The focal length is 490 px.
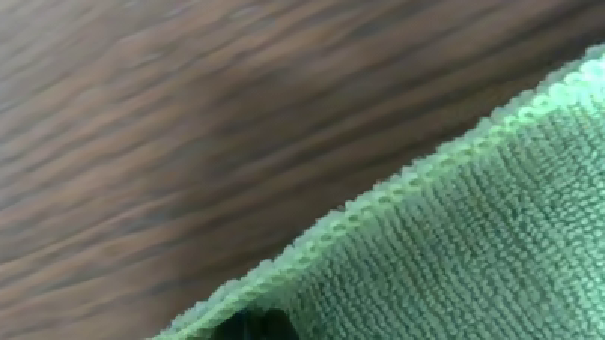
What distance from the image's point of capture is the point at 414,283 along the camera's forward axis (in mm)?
94

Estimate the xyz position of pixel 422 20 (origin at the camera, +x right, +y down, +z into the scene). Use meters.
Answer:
(0.023, -0.029, 0.097)

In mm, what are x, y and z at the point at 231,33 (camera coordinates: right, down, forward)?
(-16, -30, 105)

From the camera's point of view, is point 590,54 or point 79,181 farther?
point 79,181

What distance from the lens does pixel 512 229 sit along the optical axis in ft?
0.29

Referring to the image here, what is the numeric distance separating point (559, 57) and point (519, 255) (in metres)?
0.04

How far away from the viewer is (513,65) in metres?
0.09

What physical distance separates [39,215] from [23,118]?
0.083 ft

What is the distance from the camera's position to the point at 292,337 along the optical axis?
0.263 feet

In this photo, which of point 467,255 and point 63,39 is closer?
point 467,255

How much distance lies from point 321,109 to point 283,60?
1.3 centimetres

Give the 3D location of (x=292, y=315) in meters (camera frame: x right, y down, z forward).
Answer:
(-0.002, 0.029, 0.098)

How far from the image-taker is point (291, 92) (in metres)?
0.10

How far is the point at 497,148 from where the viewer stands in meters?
0.09

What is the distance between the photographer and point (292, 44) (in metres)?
0.10

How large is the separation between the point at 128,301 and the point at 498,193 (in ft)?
0.26

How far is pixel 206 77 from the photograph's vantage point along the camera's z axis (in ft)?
0.35

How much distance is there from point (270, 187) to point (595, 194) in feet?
0.19

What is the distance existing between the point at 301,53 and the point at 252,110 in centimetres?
1.6

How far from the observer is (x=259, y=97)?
10.3 centimetres

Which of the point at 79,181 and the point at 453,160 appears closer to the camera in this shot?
the point at 453,160
